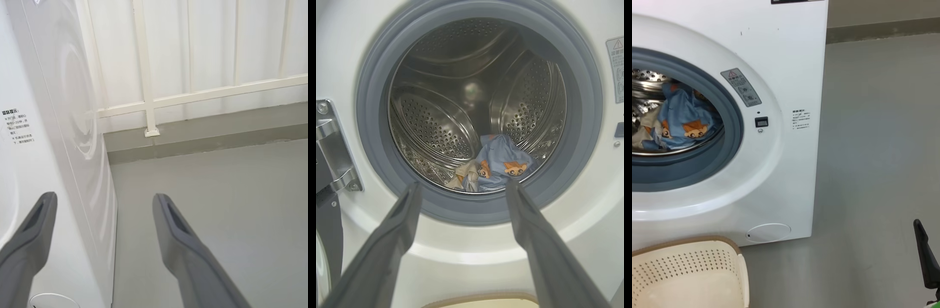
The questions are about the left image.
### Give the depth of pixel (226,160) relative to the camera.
about 103.9 cm

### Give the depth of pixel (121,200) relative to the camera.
about 87.6 cm

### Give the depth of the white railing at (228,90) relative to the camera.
about 110.5 cm

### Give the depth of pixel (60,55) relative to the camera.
about 36.4 cm

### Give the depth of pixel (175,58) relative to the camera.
about 104.2 cm

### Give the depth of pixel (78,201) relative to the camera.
about 37.9 cm

